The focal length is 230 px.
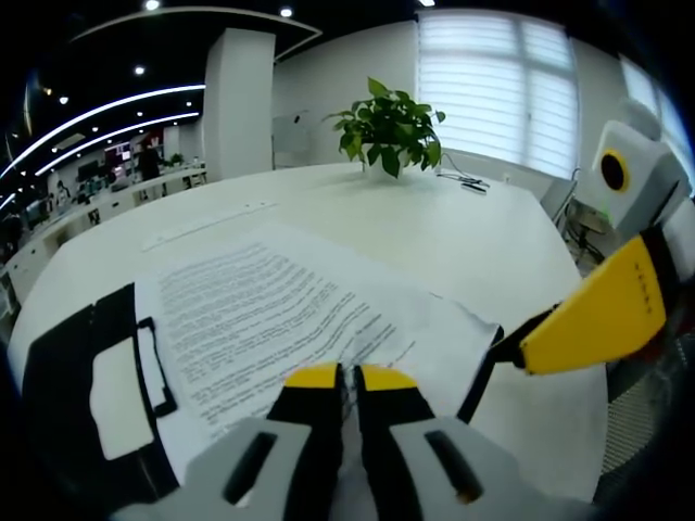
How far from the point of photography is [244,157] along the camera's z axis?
232.9 cm

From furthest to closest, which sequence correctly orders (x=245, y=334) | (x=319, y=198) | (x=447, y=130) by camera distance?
(x=447, y=130)
(x=319, y=198)
(x=245, y=334)

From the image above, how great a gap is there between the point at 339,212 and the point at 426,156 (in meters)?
0.526

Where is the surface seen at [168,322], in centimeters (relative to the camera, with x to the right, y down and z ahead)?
(-14.3, 5.0, 13.4)

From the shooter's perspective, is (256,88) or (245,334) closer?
(245,334)

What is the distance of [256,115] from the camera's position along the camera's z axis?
2.200m

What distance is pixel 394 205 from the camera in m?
0.455

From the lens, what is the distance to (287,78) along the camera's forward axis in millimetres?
2768

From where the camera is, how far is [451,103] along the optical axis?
5.574 ft

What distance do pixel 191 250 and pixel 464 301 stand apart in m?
0.336

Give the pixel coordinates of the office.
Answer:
(121, 163)

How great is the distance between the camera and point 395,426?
5.5cm

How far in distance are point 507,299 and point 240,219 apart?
1.342 ft

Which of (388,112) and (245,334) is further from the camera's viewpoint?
(388,112)

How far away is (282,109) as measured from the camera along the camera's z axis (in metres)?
3.019

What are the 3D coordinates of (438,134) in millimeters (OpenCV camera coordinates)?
(884, -1265, 1925)

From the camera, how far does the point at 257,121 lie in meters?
2.247

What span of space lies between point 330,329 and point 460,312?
97mm
